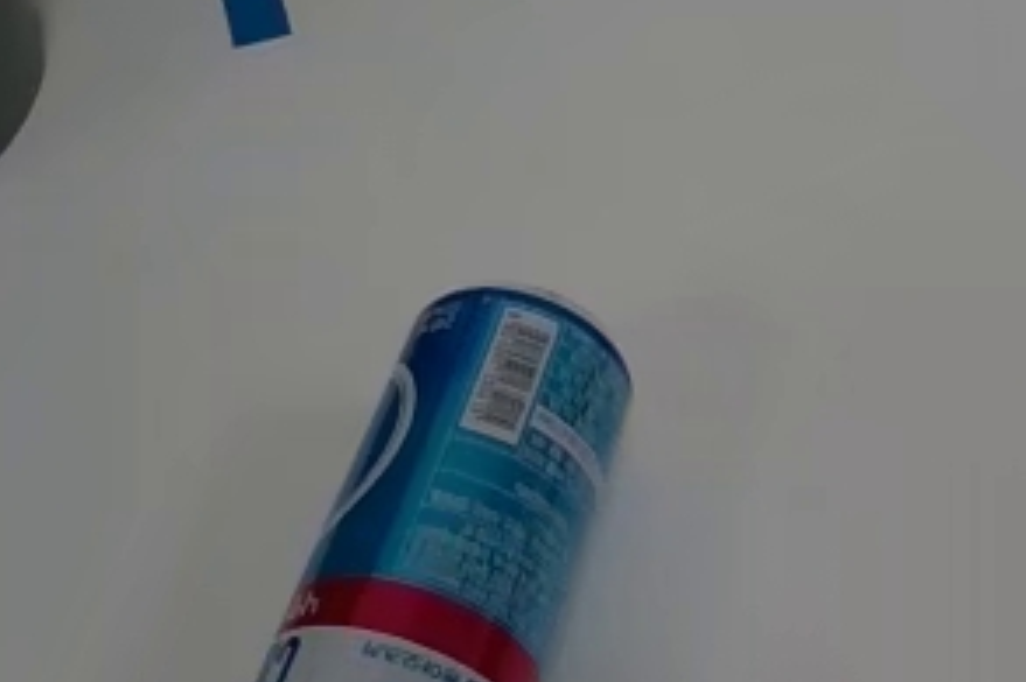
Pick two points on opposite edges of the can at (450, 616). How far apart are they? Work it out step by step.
Physical size ≈ 4.9 cm
Opposite edges: (309, 564), (545, 652)
Size in pixels = √((545 - 309)² + (652 - 564)²) = 252 px
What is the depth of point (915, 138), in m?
0.39
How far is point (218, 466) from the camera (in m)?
0.34
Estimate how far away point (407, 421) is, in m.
0.28
